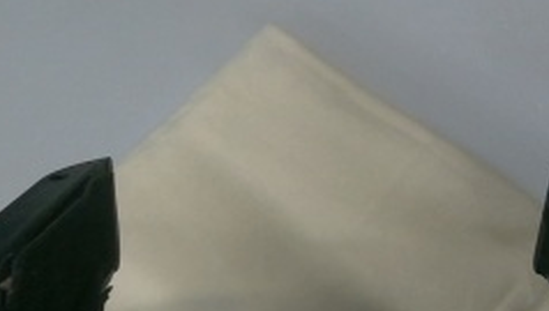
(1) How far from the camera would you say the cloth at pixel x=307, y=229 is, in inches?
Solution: ~6.7 in
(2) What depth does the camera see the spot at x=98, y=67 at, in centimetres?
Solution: ~21.6 cm
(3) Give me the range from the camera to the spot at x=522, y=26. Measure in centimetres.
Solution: ~19.9 cm
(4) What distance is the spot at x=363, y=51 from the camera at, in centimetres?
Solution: ~20.2 cm
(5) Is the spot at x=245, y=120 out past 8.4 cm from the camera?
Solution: yes
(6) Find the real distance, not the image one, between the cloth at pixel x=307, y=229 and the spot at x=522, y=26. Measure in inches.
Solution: ~4.7 in
